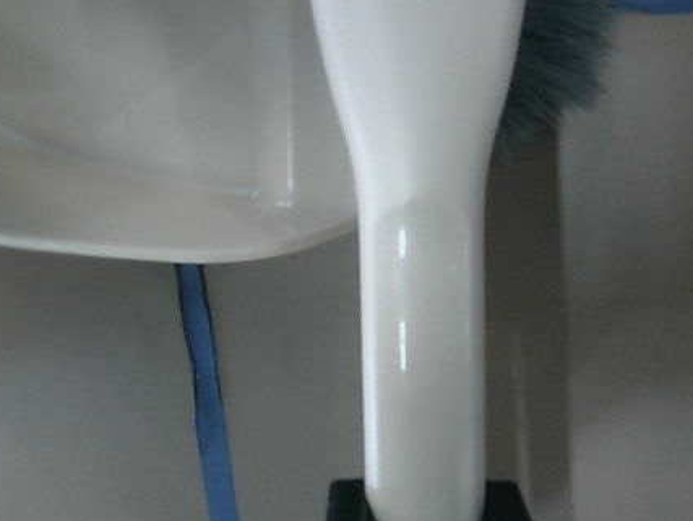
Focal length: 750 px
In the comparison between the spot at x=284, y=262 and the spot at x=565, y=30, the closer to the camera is the spot at x=565, y=30.
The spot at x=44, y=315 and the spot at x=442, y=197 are 160 millimeters apart.
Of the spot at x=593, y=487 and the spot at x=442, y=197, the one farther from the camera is the spot at x=593, y=487.
